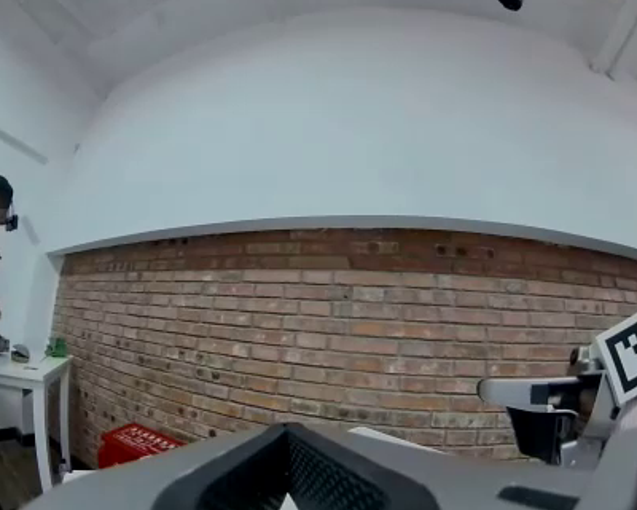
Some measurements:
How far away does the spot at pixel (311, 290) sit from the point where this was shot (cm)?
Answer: 86.4 centimetres
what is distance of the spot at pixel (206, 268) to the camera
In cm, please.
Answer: 96.4 centimetres
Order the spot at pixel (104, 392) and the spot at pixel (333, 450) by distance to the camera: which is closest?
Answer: The spot at pixel (333, 450)
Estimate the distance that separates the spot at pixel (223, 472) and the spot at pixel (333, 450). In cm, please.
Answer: 4.3 centimetres
